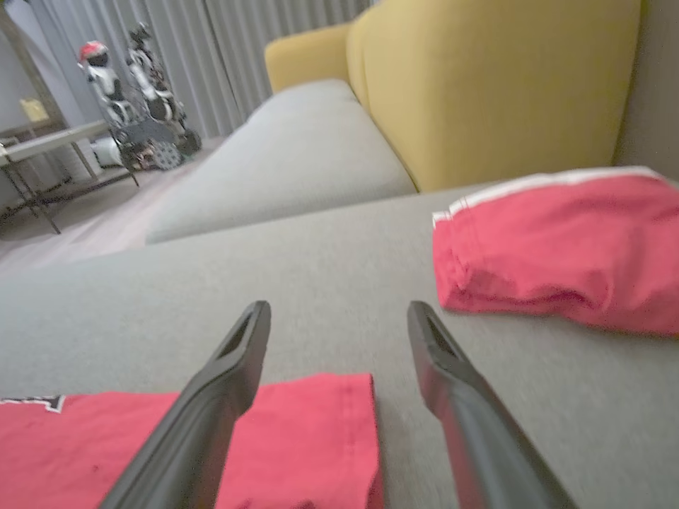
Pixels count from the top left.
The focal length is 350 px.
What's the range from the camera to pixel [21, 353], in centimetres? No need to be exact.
32 centimetres

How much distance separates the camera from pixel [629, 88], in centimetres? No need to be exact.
54 centimetres

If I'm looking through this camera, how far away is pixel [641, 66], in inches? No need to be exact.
21 inches

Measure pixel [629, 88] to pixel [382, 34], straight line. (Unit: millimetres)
580 millimetres

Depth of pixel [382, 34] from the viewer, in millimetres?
911 millimetres

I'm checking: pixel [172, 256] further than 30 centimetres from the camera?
yes

